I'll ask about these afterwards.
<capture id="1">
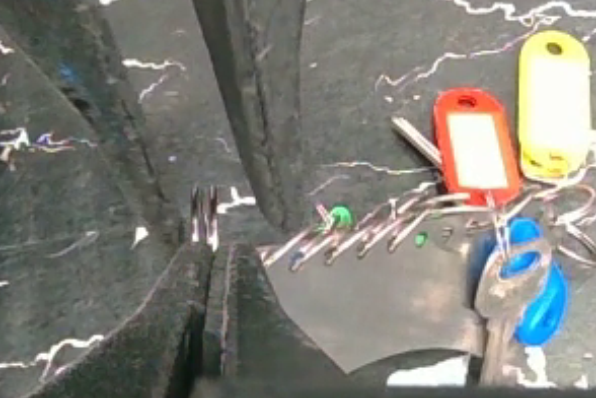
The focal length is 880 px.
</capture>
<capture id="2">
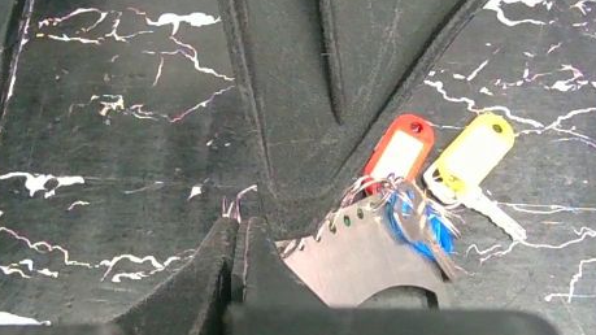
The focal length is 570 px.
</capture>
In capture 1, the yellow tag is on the right.
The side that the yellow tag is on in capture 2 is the right.
